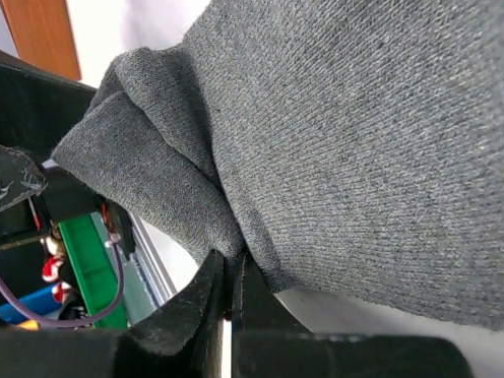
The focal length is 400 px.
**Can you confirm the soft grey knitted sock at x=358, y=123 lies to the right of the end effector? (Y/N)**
Y

